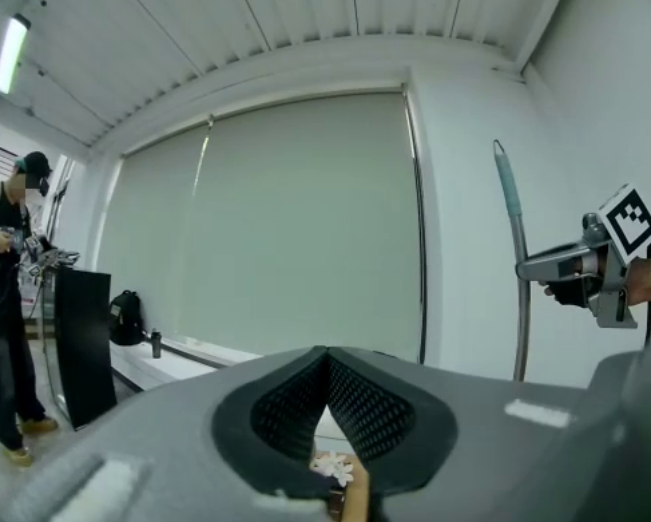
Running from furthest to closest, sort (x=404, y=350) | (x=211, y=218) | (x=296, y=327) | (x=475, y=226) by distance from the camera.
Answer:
(x=211, y=218)
(x=296, y=327)
(x=404, y=350)
(x=475, y=226)

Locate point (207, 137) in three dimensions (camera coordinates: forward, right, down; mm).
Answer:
(1498, -1072, -1120)

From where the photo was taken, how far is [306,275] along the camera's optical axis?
119.4 centimetres

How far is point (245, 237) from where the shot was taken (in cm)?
129.8

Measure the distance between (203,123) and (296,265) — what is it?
1704 mm

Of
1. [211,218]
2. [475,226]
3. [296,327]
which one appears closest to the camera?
[475,226]

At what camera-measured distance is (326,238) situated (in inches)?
46.98

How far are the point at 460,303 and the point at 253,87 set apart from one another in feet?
6.737

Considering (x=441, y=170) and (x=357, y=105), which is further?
(x=357, y=105)

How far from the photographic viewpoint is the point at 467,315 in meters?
0.820

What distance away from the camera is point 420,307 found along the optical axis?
1061 mm

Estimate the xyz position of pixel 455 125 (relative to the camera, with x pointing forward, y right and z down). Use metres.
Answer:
(0.916, 0.758, -0.779)

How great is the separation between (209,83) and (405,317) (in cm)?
240.1

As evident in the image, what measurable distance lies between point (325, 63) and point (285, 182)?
959 mm

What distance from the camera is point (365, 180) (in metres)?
1.187

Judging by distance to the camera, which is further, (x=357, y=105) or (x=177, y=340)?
(x=177, y=340)

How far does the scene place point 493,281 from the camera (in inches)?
31.79

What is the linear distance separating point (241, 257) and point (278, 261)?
277mm

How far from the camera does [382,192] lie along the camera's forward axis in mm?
1161

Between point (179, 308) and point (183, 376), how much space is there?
516mm

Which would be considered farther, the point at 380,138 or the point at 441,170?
the point at 380,138

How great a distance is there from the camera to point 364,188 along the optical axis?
1184 mm

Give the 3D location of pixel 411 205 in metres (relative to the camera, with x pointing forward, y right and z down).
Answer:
(1.124, 0.509, -0.327)
